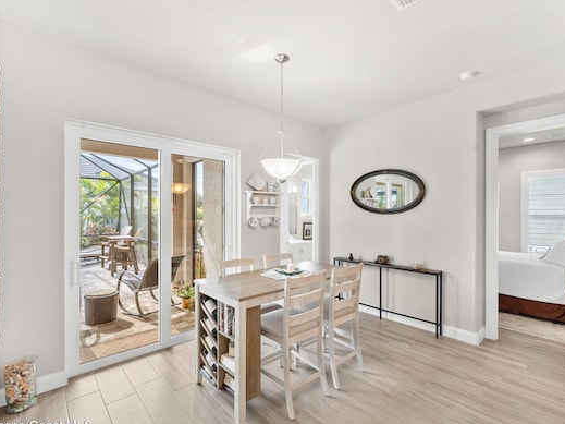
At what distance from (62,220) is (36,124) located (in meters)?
0.76

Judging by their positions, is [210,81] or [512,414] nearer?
[512,414]

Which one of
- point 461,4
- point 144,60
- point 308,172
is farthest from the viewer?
point 308,172

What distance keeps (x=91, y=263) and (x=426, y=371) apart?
3132mm

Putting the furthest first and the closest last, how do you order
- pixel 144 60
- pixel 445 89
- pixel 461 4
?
pixel 445 89 > pixel 144 60 > pixel 461 4

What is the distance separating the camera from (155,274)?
10.2ft

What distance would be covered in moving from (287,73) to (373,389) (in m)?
2.96

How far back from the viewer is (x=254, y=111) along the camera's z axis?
393cm

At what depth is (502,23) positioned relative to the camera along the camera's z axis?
2165mm

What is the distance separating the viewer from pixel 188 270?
344 centimetres

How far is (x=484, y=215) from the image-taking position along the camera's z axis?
337cm

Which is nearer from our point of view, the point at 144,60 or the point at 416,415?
the point at 416,415

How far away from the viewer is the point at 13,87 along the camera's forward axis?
2337 mm

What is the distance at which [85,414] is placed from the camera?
215 cm

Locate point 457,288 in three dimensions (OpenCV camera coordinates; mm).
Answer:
(1999, 867, 3378)

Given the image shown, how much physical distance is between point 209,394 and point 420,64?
3393 mm

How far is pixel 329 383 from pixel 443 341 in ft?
5.26

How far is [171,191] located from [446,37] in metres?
2.85

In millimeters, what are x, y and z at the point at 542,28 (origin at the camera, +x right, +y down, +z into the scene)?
(1959, -1375, 2223)

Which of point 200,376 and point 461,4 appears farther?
point 200,376

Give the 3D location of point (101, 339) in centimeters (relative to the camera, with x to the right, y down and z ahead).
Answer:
(-167, 118, 286)

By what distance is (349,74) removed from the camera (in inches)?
121

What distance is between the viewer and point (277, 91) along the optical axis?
349 centimetres
